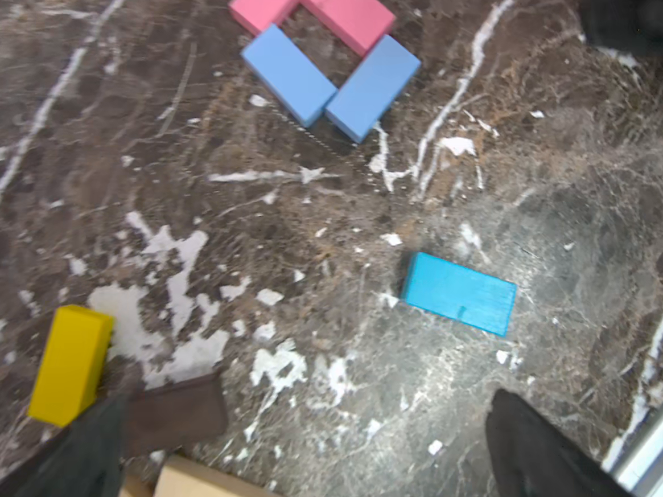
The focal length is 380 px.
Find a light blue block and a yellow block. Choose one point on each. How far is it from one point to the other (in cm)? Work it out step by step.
Light blue block: pixel (301, 87), depth ~ 24.3 cm
Yellow block: pixel (69, 372), depth ~ 22.8 cm
Gap across the image ~ 21.3 cm
Depth gap = 24.3 - 22.8 = 1.5 cm
Straight-line distance = sqrt(gap across the image**2 + depth gap**2) = sqrt(21.3**2 + 1.5**2) = 21.4 cm
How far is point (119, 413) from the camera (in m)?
0.092
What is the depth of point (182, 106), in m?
0.261
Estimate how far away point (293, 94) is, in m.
0.242
